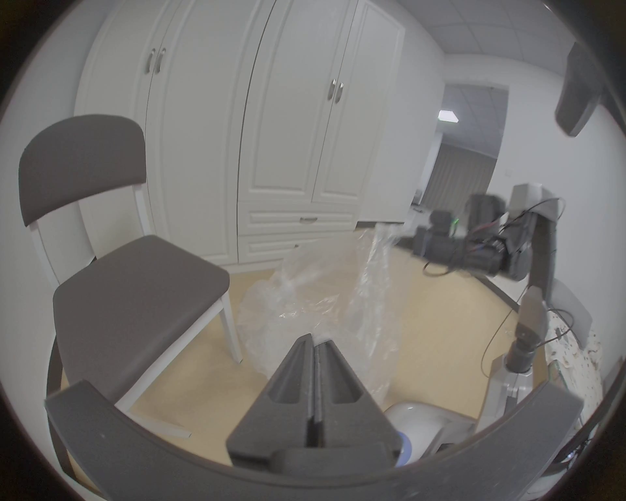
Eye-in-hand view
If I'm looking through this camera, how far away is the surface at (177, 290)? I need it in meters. 0.271 m
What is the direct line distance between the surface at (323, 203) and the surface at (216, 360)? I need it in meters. 0.931 m
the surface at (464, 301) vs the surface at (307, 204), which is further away the surface at (464, 301)
